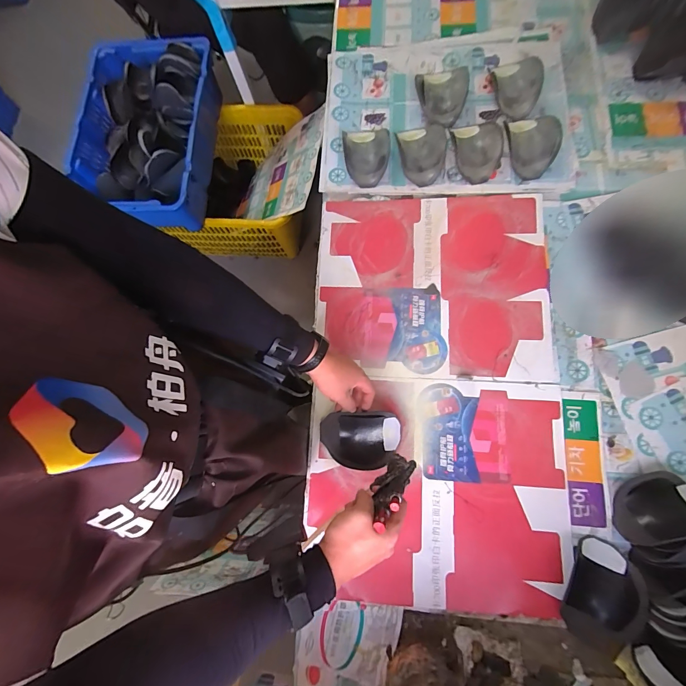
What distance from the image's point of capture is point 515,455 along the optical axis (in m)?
0.625

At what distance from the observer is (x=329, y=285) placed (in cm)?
72.1

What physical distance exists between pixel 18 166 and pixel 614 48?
4.180 feet

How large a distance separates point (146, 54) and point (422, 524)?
1778 millimetres

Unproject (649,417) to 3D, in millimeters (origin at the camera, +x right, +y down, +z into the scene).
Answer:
(573, 140, 631)

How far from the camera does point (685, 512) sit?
21.63 inches

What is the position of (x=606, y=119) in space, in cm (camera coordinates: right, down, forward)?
(61.3, -52.1, 78.6)

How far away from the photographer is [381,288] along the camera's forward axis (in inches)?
27.85

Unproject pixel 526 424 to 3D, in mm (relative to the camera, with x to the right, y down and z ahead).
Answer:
(347, 154, 637)

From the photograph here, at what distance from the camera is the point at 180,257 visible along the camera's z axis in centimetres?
36.5

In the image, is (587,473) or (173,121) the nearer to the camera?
(587,473)

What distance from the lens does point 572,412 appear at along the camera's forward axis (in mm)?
635

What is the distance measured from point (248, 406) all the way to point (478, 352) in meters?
0.466

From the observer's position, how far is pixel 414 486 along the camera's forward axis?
24.81 inches

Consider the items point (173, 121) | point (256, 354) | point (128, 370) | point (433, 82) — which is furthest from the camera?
point (173, 121)

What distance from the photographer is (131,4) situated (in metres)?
1.378

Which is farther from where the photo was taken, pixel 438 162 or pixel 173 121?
pixel 173 121

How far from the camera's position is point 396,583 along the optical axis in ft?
1.958

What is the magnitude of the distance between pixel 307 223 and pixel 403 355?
32.65 inches

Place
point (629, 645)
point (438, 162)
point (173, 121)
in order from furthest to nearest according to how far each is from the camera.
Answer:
point (173, 121) > point (438, 162) > point (629, 645)

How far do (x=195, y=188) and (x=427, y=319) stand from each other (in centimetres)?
93.9

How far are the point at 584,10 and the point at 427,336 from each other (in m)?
0.980
